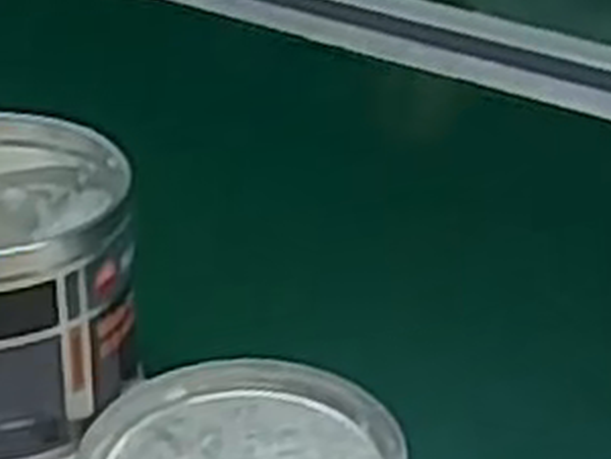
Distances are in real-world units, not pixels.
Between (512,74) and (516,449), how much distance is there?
76.7 centimetres

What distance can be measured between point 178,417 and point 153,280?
1298mm

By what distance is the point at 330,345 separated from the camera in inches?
70.14

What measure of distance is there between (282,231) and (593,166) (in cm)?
47.7

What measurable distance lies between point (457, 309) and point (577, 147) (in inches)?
10.52

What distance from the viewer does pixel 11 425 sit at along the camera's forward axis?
21.89 inches

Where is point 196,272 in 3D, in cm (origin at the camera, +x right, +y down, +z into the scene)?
(-14.6, 5.8, 186.6)

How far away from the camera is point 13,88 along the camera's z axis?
187.3 centimetres

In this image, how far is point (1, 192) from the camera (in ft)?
2.08

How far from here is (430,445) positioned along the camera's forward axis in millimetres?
1705

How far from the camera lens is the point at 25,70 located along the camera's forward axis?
186.2 centimetres

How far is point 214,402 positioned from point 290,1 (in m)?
0.50

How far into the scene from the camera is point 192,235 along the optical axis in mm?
1861

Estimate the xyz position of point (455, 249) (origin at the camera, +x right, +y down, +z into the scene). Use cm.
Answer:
(17.8, 2.4, 163.5)

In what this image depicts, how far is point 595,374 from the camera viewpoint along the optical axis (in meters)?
1.51

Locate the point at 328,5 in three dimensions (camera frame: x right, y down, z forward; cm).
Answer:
(1.8, -16.7, 103.3)

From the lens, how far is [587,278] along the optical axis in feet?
4.92
